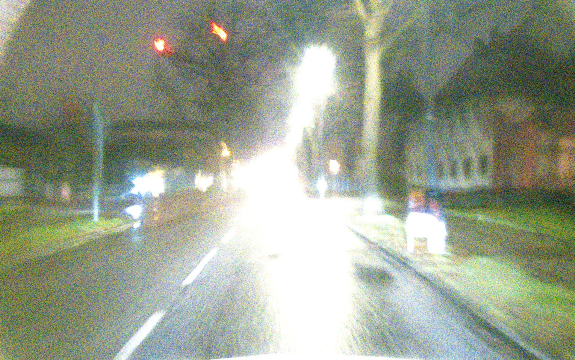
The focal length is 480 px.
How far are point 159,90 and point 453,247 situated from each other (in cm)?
3793

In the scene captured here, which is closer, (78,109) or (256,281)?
(256,281)

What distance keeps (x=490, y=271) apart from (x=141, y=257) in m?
6.13

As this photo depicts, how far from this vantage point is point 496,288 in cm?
600

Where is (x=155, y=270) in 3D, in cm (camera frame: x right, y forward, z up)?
(-225, 799, -147)

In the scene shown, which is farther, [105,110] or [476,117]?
[476,117]

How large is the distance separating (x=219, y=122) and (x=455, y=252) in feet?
120

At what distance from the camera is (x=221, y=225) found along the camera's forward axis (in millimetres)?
15001

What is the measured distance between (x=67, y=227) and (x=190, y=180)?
1310 inches

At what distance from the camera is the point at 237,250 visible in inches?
390

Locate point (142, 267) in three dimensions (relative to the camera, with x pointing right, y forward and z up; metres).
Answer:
(-2.54, 8.18, -1.45)

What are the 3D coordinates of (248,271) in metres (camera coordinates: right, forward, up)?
(-0.71, 7.87, -1.46)

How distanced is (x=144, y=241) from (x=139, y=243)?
0.35 meters

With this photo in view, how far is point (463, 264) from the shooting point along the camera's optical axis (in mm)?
7598

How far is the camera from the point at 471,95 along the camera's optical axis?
1577 inches

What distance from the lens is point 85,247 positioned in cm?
1063

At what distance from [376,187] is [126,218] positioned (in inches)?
324

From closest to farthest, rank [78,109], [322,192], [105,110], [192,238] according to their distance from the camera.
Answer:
1. [192,238]
2. [105,110]
3. [322,192]
4. [78,109]

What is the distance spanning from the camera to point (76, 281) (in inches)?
286

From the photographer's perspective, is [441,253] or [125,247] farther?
[125,247]

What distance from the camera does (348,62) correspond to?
1527cm

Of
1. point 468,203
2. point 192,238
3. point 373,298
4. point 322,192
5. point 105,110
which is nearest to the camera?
point 373,298

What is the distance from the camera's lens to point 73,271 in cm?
811
